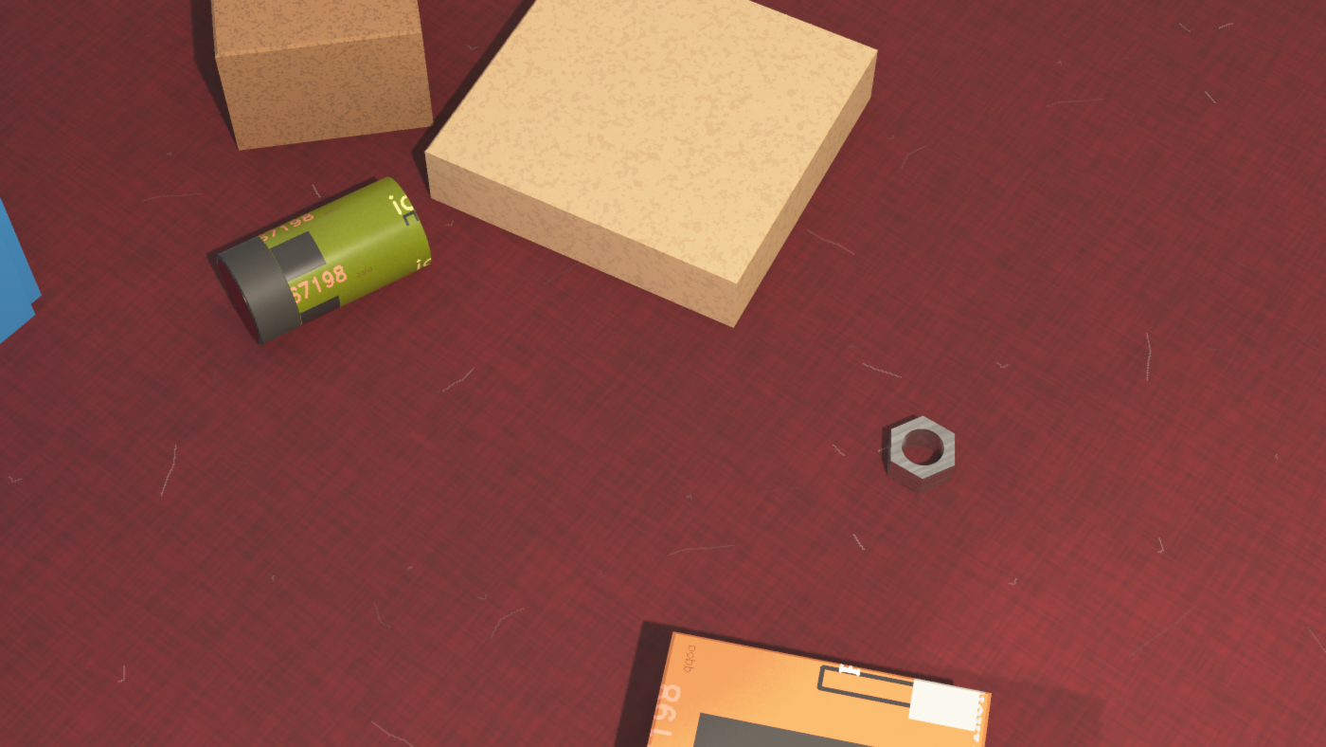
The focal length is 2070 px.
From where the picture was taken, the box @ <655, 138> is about 558 mm away.
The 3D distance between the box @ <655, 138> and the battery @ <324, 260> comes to 95 mm.
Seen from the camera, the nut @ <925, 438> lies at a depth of 530 mm.
